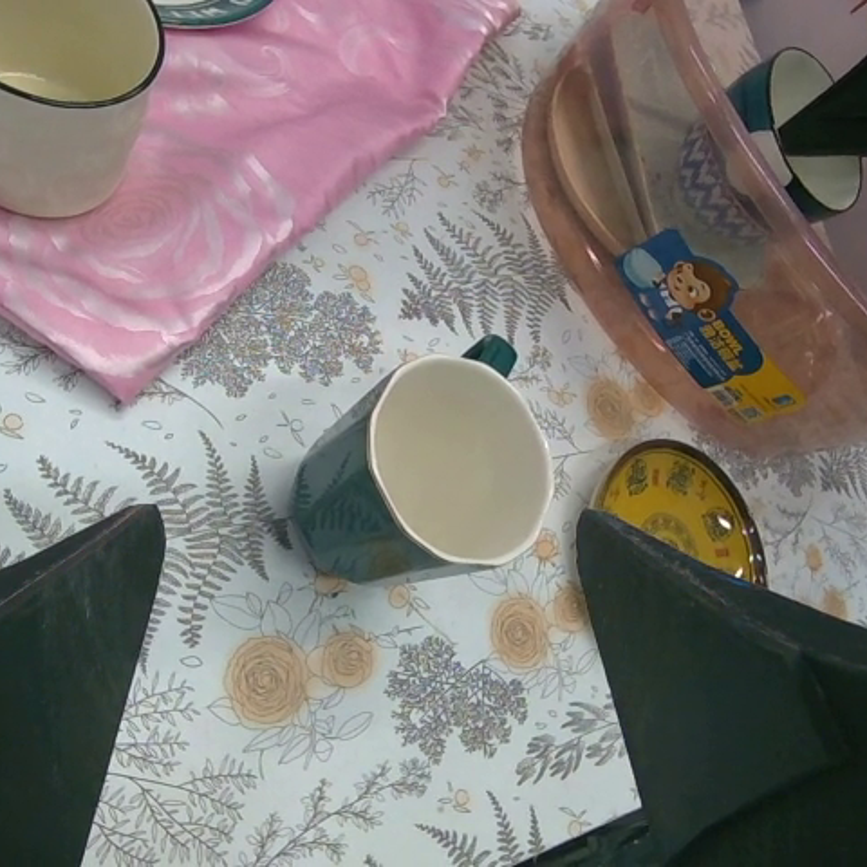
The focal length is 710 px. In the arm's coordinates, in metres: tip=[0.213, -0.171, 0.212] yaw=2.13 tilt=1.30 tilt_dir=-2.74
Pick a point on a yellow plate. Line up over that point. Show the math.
Yellow plate: at (663, 488)
Going straight down, the gripper lands at: (156, 625)
Error right in the image ≈ 0.307 m
Error up in the image ≈ 0.105 m
Image right, in the arm's axes = (cos(yaw), sin(yaw)) = (cos(2.13), sin(2.13)) = (-0.531, 0.848)
Image up, in the arm's axes = (-sin(yaw), cos(yaw)) = (-0.848, -0.531)
Move = error right × image right + error up × image up = 0.307 × (-0.531, 0.848) + 0.105 × (-0.848, -0.531) = (-0.252, 0.205) m
Target = tip + move = (0.213, -0.171) + (-0.252, 0.205) = (-0.039, 0.034) m
Length of the move = √((-0.252)² + 0.205²) = 0.325 m
Already lined up (within 0.02 m)? 0.325 ≥ 0.02, so no
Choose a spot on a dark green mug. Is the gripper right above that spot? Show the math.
Dark green mug: at (427, 483)
Going straight down, the gripper lands at: (156, 625)
Error right in the image ≈ 0.074 m
Error up in the image ≈ 0.048 m
Image right, in the arm's axes = (cos(yaw), sin(yaw)) = (cos(2.13), sin(2.13)) = (-0.531, 0.848)
Image up, in the arm's axes = (-sin(yaw), cos(yaw)) = (-0.848, -0.531)
Move = error right × image right + error up × image up = 0.074 × (-0.531, 0.848) + 0.048 × (-0.848, -0.531) = (-0.080, 0.037) m
Target = tip + move = (0.213, -0.171) + (-0.080, 0.037) = (0.133, -0.134) m
Length of the move = √((-0.080)² + 0.037²) = 0.088 m
Lined up (within 0.02 m)? 0.088 ≥ 0.02, so no
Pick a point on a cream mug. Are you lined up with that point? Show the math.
Cream mug: at (65, 62)
Going straight down, the gripper lands at: (156, 625)
Error right in the image ≈ -0.081 m
Error up in the image ≈ 0.245 m
Image right, in the arm's axes = (cos(yaw), sin(yaw)) = (cos(2.13), sin(2.13)) = (-0.531, 0.848)
Image up, in the arm's axes = (-sin(yaw), cos(yaw)) = (-0.848, -0.531)
Move = error right × image right + error up × image up = -0.081 × (-0.531, 0.848) + 0.245 × (-0.848, -0.531) = (-0.165, -0.199) m
Target = tip + move = (0.213, -0.171) + (-0.165, -0.199) = (0.048, -0.370) m
Length of the move = √((-0.165)² + (-0.199)²) = 0.259 m
Lined up (within 0.02 m)? 0.259 ≥ 0.02, so no
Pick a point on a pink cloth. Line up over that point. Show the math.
Pink cloth: at (277, 109)
Going straight down, the gripper lands at: (156, 625)
Error right in the image ≈ 0.028 m
Error up in the image ≈ 0.290 m
Image right, in the arm's axes = (cos(yaw), sin(yaw)) = (cos(2.13), sin(2.13)) = (-0.531, 0.848)
Image up, in the arm's axes = (-sin(yaw), cos(yaw)) = (-0.848, -0.531)
Move = error right × image right + error up × image up = 0.028 × (-0.531, 0.848) + 0.290 × (-0.848, -0.531) = (-0.261, -0.130) m
Target = tip + move = (0.213, -0.171) + (-0.261, -0.130) = (-0.048, -0.301) m
Length of the move = √((-0.261)² + (-0.130)²) = 0.292 m
Already lined up (within 0.02 m)? 0.292 ≥ 0.02, so no
